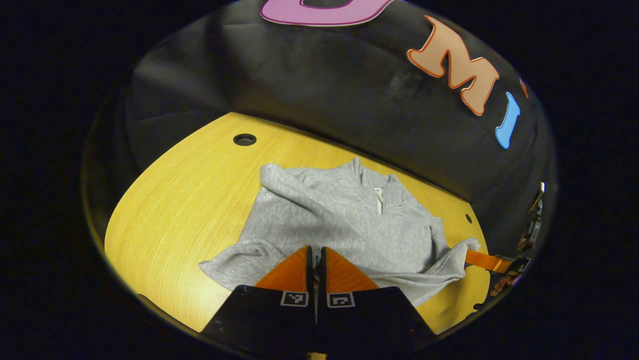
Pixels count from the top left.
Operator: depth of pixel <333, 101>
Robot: I'd say 0.335 meters.
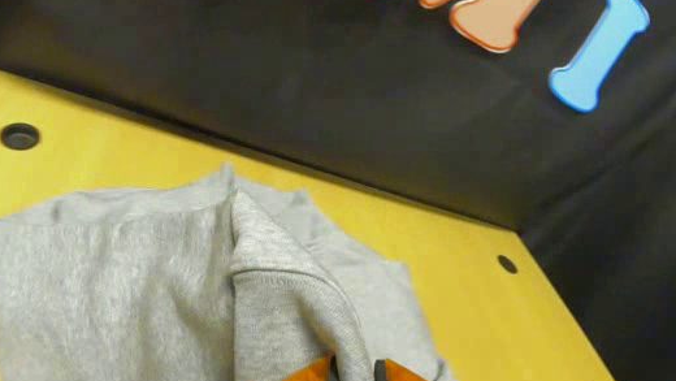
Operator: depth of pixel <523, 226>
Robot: I'd say 0.872 meters.
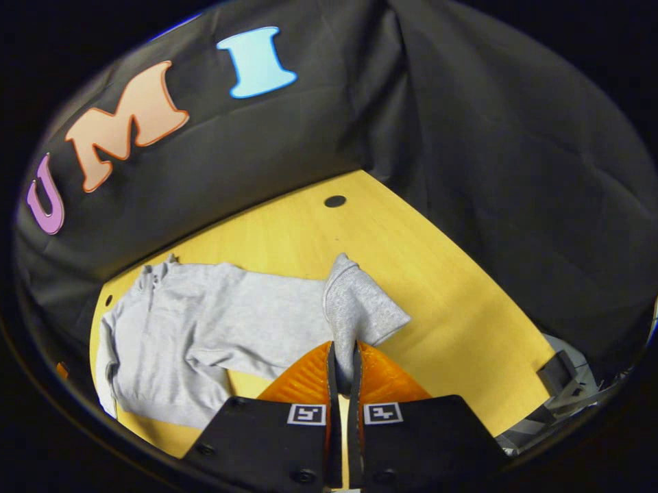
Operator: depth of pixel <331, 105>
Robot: I'd say 0.531 meters.
